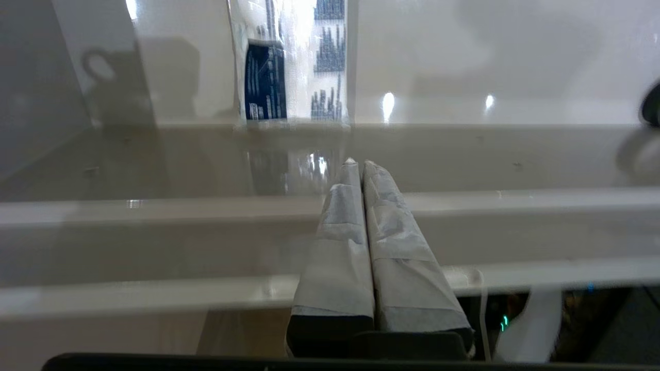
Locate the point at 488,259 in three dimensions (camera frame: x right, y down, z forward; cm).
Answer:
(9.4, 4.1, 19.9)

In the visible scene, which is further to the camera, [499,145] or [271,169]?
[499,145]

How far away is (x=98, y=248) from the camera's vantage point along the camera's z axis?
19.5 cm

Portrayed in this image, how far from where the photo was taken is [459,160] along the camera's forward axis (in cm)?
30.2

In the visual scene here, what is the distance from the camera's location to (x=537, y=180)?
274 millimetres

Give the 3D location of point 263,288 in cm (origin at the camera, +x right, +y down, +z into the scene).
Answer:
(-3.5, 5.2, 17.6)

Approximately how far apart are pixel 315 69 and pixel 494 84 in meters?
0.21

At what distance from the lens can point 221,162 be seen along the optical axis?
281 mm

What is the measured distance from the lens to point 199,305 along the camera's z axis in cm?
16.9

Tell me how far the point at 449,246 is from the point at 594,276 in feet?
0.27

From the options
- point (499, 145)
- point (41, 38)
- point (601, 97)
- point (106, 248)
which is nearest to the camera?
point (106, 248)

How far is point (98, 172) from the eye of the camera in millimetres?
258

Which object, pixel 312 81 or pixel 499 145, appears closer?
pixel 312 81

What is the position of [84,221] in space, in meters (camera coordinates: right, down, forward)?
(-0.155, 0.020, 0.210)

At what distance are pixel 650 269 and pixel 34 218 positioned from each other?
38.0 centimetres

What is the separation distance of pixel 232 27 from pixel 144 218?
0.19 metres

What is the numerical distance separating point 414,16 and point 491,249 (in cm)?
24.4

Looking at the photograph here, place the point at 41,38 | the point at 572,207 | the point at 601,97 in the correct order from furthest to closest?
the point at 601,97
the point at 41,38
the point at 572,207

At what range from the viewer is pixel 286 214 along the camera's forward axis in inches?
8.68

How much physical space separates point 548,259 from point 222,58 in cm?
31.7

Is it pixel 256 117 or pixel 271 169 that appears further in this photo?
pixel 256 117

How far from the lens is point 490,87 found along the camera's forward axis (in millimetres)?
371

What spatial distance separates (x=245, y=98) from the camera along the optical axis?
1.007 feet
